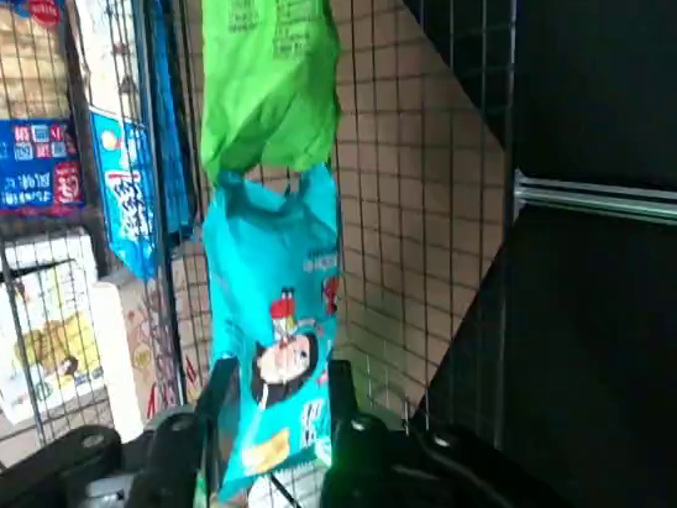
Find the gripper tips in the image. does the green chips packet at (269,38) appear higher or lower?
higher
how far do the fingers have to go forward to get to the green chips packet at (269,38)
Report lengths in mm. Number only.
18
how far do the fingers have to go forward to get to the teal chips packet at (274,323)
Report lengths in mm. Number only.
14
